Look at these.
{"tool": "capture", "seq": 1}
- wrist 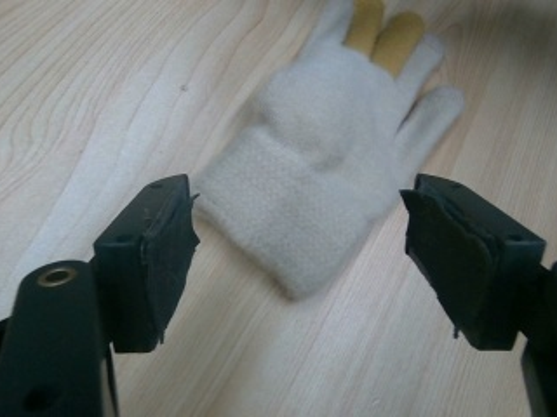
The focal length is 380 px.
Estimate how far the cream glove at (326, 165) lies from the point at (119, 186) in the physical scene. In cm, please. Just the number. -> 10
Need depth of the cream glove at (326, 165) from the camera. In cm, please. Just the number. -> 18
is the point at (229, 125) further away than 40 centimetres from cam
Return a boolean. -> false
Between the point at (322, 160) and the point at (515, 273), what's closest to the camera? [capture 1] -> point at (515, 273)
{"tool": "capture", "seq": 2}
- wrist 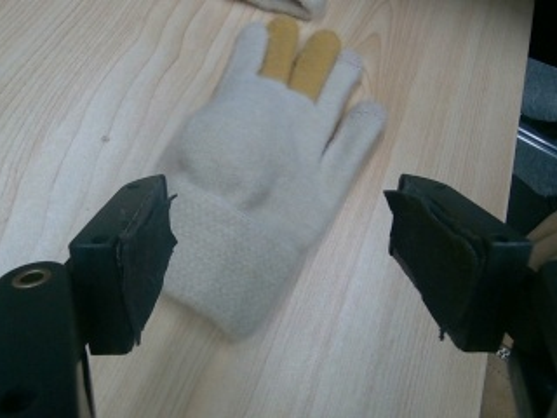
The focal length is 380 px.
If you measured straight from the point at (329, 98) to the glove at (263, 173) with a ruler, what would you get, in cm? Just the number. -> 7
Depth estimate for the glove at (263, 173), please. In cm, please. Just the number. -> 19
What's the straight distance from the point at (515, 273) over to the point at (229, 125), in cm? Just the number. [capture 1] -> 16
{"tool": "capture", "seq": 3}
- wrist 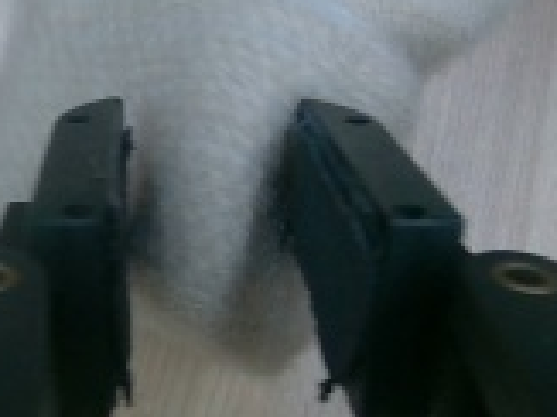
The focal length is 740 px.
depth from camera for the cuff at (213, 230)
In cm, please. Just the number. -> 11
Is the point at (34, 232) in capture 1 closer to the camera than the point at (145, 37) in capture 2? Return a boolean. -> true
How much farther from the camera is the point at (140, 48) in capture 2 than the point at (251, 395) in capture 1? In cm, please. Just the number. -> 7
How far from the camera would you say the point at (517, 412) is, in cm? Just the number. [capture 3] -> 7
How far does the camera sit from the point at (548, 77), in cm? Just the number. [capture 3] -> 17
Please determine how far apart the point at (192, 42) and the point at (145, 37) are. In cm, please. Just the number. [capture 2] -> 3
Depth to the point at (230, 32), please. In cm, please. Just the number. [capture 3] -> 12
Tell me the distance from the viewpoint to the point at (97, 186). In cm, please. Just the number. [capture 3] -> 8
